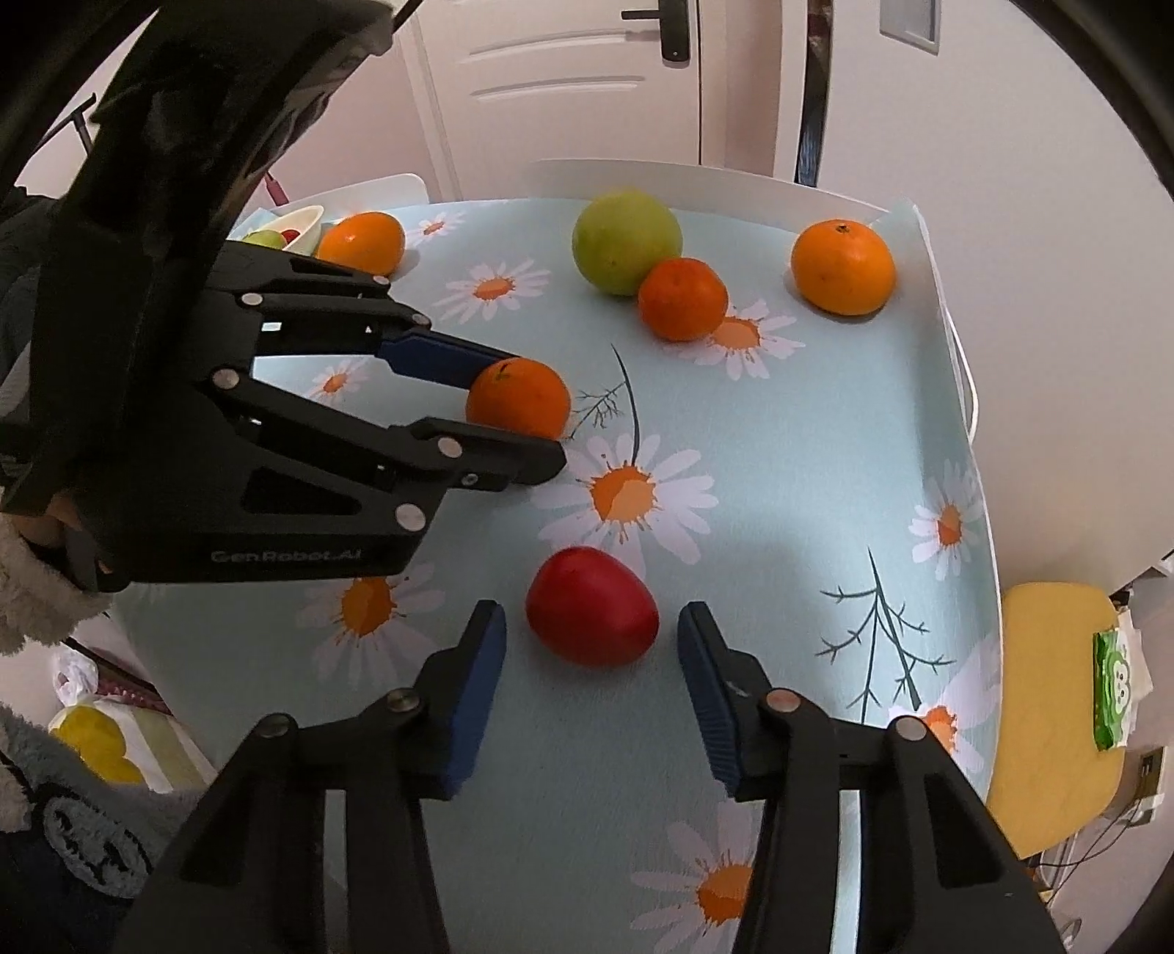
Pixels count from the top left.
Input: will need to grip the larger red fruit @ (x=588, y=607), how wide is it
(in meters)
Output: 0.034 meters
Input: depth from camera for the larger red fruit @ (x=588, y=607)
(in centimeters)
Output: 10.7 centimeters
